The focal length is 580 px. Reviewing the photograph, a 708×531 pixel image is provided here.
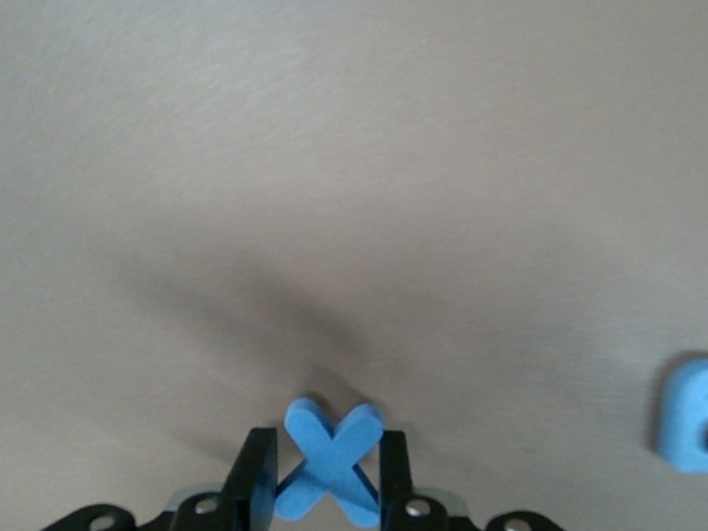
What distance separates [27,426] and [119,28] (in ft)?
0.373

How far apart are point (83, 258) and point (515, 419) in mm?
130

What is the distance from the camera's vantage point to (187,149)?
0.508 feet

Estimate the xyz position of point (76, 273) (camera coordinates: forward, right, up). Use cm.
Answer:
(15.9, -7.6, -0.2)

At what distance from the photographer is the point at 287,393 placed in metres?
0.165

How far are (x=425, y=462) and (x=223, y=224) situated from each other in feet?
0.294

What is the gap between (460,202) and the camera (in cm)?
15.8

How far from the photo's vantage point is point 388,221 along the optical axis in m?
0.159

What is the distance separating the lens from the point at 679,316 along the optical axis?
0.164 meters

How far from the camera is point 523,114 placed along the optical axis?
0.155 metres

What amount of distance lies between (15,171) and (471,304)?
130 millimetres

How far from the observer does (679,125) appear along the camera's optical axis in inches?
6.14

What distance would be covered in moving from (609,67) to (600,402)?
0.095 m

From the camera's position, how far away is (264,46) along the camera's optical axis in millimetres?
151

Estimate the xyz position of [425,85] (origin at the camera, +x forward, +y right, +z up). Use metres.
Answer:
(0.153, 0.019, 0.048)

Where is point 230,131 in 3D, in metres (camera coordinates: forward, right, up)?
(0.154, -0.033, 0.036)

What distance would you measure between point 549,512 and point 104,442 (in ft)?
0.436

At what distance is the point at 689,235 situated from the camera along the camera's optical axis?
0.160m
